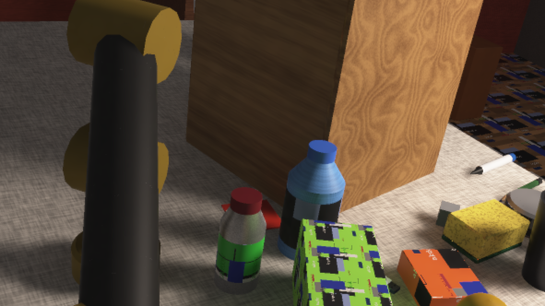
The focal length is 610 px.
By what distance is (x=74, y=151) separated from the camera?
552 millimetres

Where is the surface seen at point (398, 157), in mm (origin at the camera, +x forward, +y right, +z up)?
(824, 172, -6)

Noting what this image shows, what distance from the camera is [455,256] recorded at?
2.207 ft

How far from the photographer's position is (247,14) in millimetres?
743

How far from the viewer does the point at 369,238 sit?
23.90 inches

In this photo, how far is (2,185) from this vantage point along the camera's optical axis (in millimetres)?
742

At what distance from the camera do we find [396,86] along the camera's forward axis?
74.4cm

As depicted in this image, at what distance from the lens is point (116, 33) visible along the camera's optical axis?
19.62 inches

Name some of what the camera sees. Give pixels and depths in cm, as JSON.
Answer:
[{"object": "bottle", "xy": [241, 242], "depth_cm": 58.8}, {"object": "cube", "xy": [445, 212], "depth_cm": 77.1}]

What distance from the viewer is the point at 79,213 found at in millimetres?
711

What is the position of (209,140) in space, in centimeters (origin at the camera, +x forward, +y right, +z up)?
(85.9, -8.6, 1.7)

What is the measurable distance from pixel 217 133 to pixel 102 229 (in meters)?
0.449
